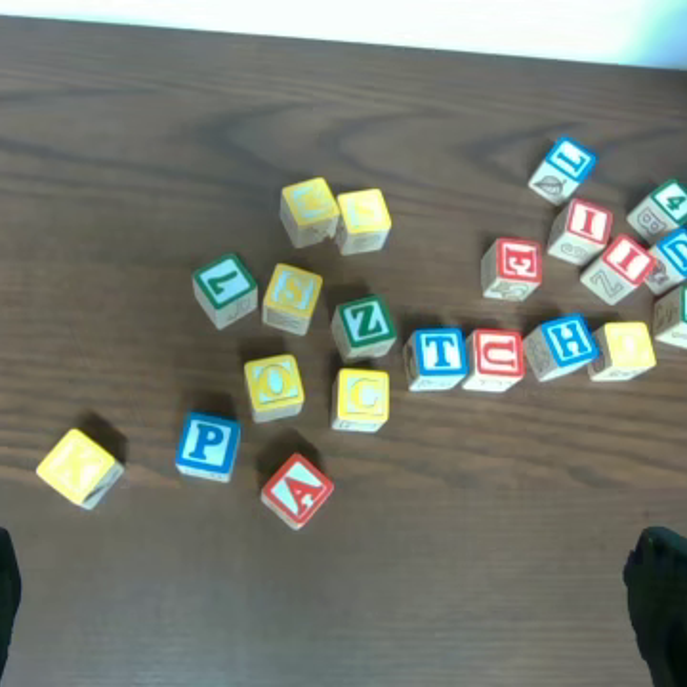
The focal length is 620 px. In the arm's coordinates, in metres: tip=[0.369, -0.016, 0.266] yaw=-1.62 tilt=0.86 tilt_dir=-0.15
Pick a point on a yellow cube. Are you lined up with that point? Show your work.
Yellow cube: pixel (271, 373)
Spot straight below the gripper: (252, 589)
Gap right in the picture ~ 0.004 m
Gap up in the picture ~ 0.116 m
Picture right, in the arm's axes = (cos(yaw), sin(yaw)) = (cos(-1.62), sin(-1.62)) = (-0.049, -0.999)
Picture up, in the arm's axes = (-sin(yaw), cos(yaw)) = (0.999, -0.049)
Move = gap right * picture right + gap up * picture up = 0.004 * (-0.049, -0.999) + 0.116 * (0.999, -0.049) = (0.116, -0.010) m
New position = tip + move = (0.369, -0.016) + (0.116, -0.010) = (0.485, -0.026) m
Distance to move = sqrt(0.116**2 + (-0.010)**2) = 0.116 m
Lined up (within 0.02 m)? 0.116 >= 0.02, so no
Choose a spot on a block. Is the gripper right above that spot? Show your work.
Block: pixel (81, 470)
Spot straight below the gripper: (252, 589)
Gap right in the picture ~ -0.095 m
Gap up in the picture ~ 0.057 m
Picture right, in the arm's axes = (cos(yaw), sin(yaw)) = (cos(-1.62), sin(-1.62)) = (-0.049, -0.999)
Picture up, in the arm's axes = (-sin(yaw), cos(yaw)) = (0.999, -0.049)
Move = gap right * picture right + gap up * picture up = -0.095 * (-0.049, -0.999) + 0.057 * (0.999, -0.049) = (0.062, 0.092) m
New position = tip + move = (0.369, -0.016) + (0.062, 0.092) = (0.431, 0.076) m
Distance to move = sqrt(0.062**2 + 0.092**2) = 0.111 m
Lined up (within 0.02 m)? 0.111 >= 0.02, so no
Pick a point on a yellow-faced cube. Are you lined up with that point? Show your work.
Yellow-faced cube: pixel (361, 384)
Spot straight below the gripper: (252, 589)
Gap right in the picture ~ 0.057 m
Gap up in the picture ~ 0.113 m
Picture right, in the arm's axes = (cos(yaw), sin(yaw)) = (cos(-1.62), sin(-1.62)) = (-0.049, -0.999)
Picture up, in the arm's axes = (-sin(yaw), cos(yaw)) = (0.999, -0.049)
Move = gap right * picture right + gap up * picture up = 0.057 * (-0.049, -0.999) + 0.113 * (0.999, -0.049) = (0.110, -0.062) m
New position = tip + move = (0.369, -0.016) + (0.110, -0.062) = (0.479, -0.078) m
Distance to move = sqrt(0.110**2 + (-0.062)**2) = 0.126 m
Lined up (within 0.02 m)? 0.126 >= 0.02, so no
